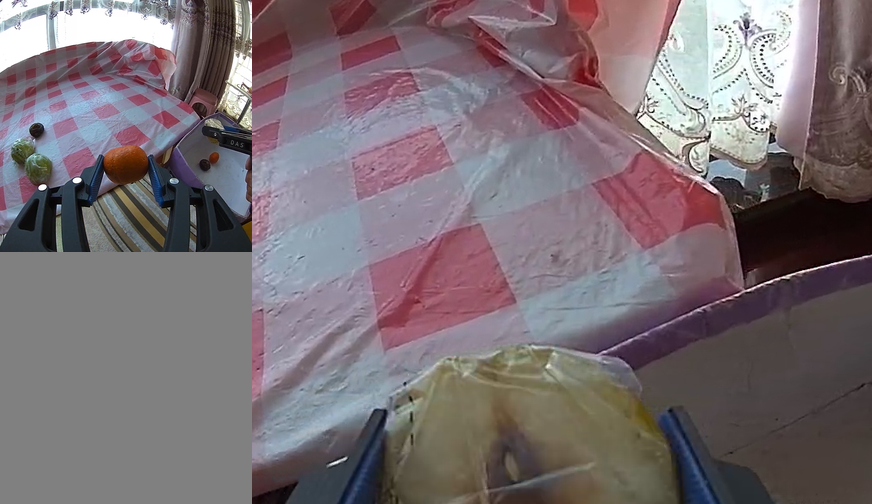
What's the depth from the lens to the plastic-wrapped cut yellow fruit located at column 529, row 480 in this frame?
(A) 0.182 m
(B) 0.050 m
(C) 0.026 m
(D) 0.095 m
(D) 0.095 m
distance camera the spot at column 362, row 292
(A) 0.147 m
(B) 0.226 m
(B) 0.226 m
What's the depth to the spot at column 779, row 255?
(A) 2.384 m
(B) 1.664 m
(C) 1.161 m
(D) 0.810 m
(C) 1.161 m
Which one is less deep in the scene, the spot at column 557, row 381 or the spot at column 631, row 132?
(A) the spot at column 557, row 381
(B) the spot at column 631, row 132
(A) the spot at column 557, row 381
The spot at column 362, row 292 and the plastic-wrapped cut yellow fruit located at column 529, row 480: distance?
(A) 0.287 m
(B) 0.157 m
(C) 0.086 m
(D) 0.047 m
(B) 0.157 m
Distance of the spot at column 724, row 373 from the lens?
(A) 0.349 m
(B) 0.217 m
(B) 0.217 m
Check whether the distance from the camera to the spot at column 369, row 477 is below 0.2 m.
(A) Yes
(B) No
(A) Yes
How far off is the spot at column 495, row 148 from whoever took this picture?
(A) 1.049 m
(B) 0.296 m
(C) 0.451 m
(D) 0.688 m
(B) 0.296 m
